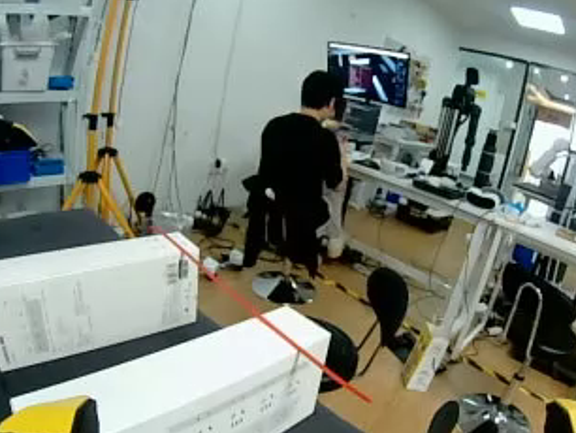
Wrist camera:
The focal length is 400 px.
Q1. Determine whether the point at (x=512, y=160) is positioned at a distance of less than 8 m from the camera.
A1. Yes

Q2. Determine whether the point at (x=426, y=91) is positioned at a distance of less than 2 m from the camera.
A2. No

Q3. Determine whether the point at (x=384, y=164) is positioned at a distance of less than 4 m from the camera.
A3. Yes

